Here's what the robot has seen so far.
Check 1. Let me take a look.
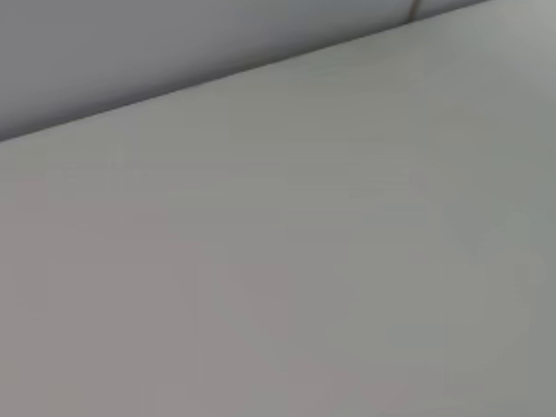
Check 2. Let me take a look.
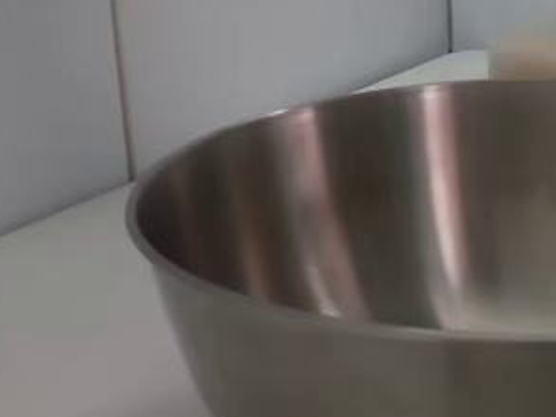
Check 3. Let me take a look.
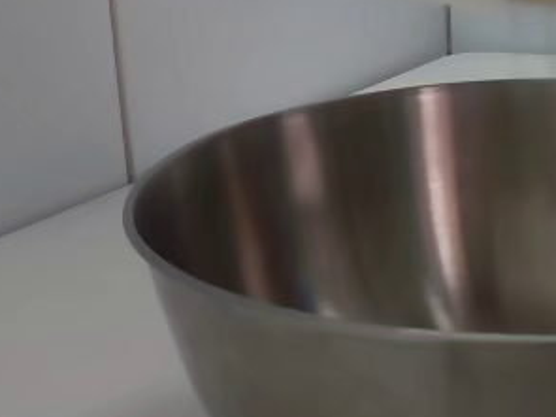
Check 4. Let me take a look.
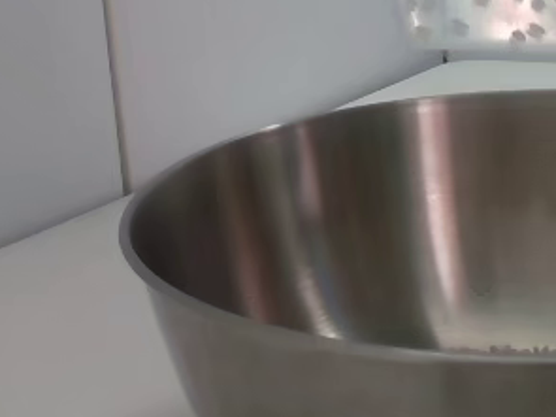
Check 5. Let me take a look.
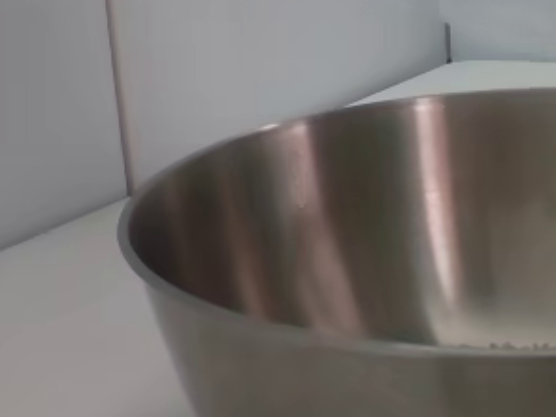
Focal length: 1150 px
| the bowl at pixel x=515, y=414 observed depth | 8.7 inches |
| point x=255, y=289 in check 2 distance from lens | 14.5 inches |
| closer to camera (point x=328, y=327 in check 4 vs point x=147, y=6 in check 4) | Point x=328, y=327 in check 4 |
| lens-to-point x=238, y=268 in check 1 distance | 13.5 inches |
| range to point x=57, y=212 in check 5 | 23.8 inches |
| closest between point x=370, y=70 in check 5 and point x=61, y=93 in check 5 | Point x=61, y=93 in check 5 |
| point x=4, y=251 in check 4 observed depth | 22.3 inches |
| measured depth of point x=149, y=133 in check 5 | 25.7 inches |
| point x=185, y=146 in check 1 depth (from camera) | 14.9 inches |
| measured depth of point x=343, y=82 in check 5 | 32.0 inches |
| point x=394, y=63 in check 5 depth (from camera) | 34.1 inches |
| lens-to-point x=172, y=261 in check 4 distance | 13.0 inches |
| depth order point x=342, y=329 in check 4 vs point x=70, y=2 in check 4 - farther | Point x=70, y=2 in check 4 |
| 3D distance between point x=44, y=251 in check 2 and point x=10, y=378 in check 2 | 5.3 inches |
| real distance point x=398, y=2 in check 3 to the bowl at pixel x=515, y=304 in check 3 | 19.7 inches |
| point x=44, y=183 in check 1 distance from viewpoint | 13.6 inches |
